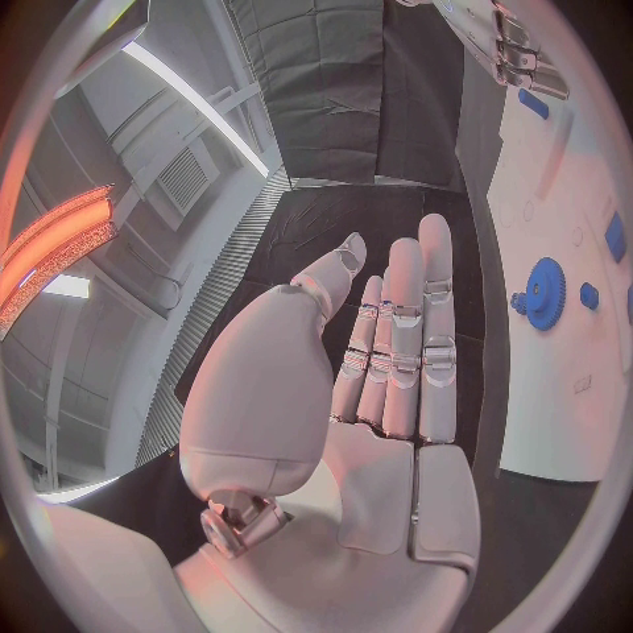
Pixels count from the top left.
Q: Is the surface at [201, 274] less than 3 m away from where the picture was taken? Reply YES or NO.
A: YES
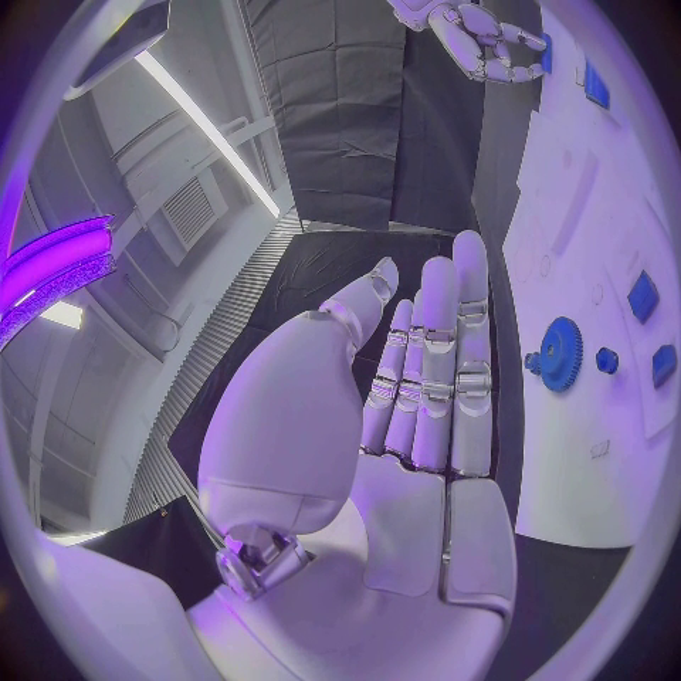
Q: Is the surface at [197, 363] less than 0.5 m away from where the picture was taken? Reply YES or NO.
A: NO
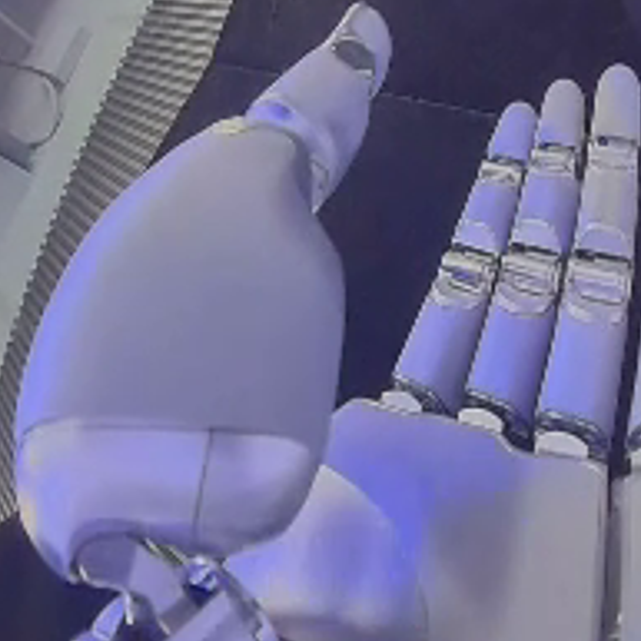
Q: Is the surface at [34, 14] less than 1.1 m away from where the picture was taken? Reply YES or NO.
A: NO
